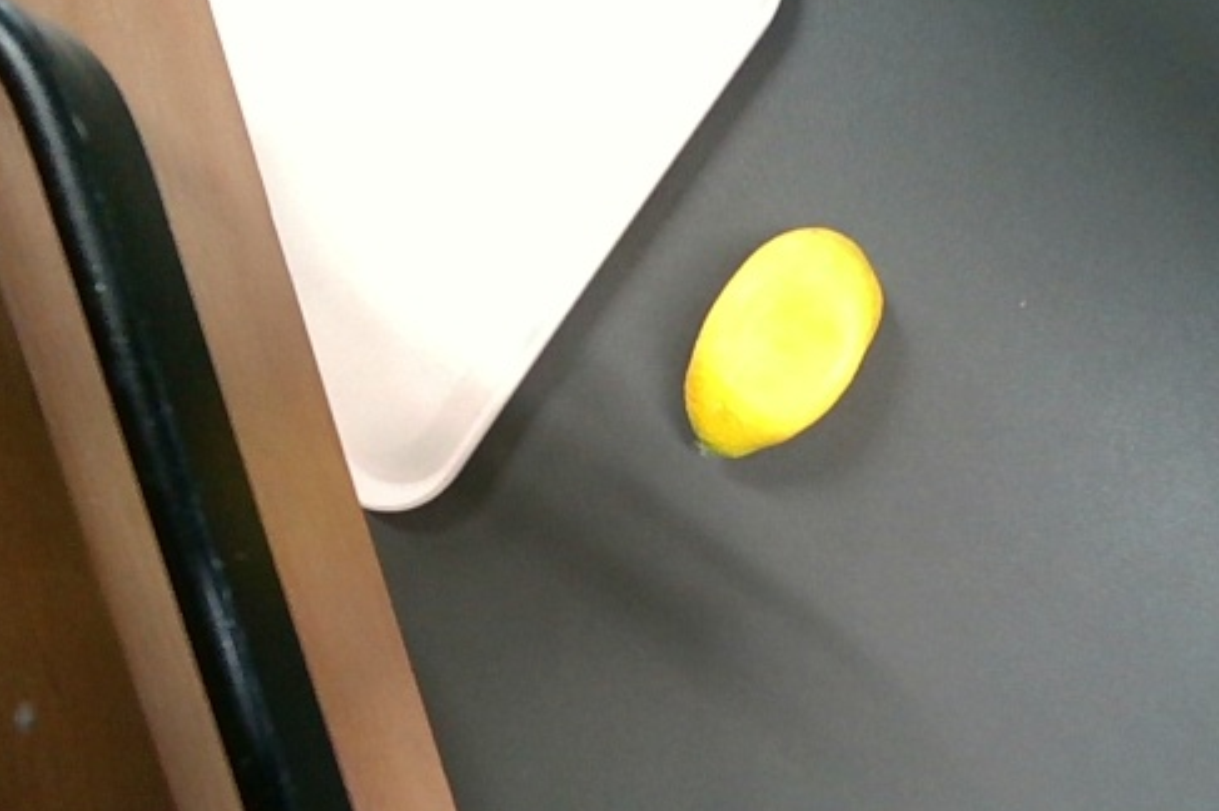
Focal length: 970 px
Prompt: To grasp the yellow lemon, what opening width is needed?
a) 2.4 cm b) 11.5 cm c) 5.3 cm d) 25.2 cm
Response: c) 5.3 cm

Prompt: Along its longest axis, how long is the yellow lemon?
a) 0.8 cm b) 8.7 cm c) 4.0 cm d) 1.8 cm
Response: b) 8.7 cm

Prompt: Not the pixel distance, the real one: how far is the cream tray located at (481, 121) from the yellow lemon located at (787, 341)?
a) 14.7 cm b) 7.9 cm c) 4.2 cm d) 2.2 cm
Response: a) 14.7 cm

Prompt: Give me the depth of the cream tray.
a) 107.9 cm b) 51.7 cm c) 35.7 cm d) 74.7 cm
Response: c) 35.7 cm

